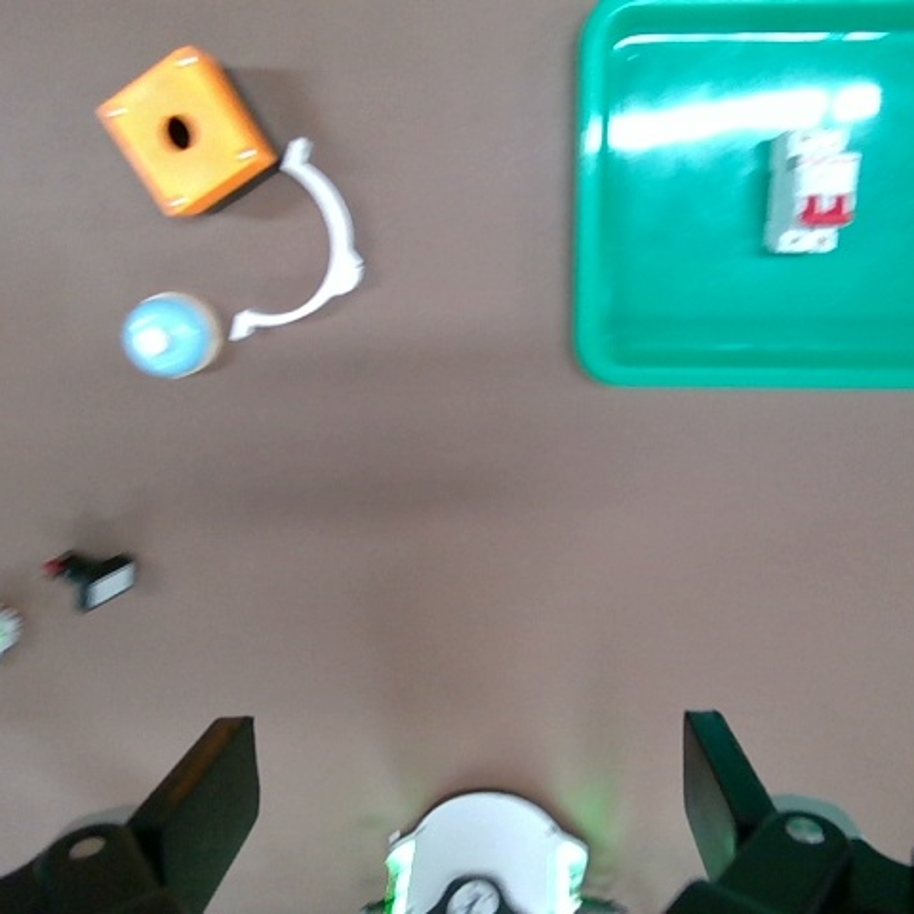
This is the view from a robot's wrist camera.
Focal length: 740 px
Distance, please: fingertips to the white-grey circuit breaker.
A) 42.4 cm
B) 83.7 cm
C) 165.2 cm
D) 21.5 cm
A) 42.4 cm
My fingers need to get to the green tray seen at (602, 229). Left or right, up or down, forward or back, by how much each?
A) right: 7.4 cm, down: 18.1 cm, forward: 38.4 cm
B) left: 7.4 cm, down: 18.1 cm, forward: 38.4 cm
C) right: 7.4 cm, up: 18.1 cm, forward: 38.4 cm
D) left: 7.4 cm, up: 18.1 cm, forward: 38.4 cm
C) right: 7.4 cm, up: 18.1 cm, forward: 38.4 cm
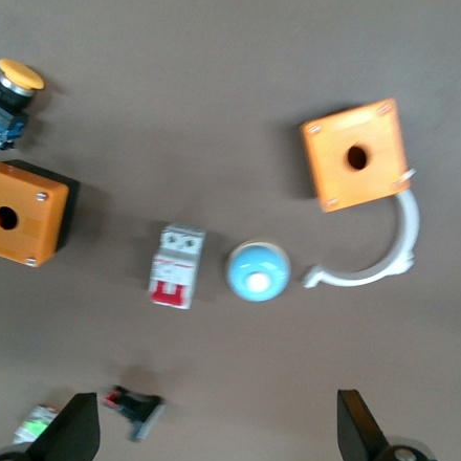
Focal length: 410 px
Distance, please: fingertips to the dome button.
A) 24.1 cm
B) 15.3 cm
A) 24.1 cm
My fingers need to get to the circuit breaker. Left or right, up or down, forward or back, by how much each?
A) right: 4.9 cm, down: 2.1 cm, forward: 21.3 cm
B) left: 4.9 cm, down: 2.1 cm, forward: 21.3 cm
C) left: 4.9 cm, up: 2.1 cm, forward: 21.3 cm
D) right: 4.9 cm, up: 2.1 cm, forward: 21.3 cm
C) left: 4.9 cm, up: 2.1 cm, forward: 21.3 cm
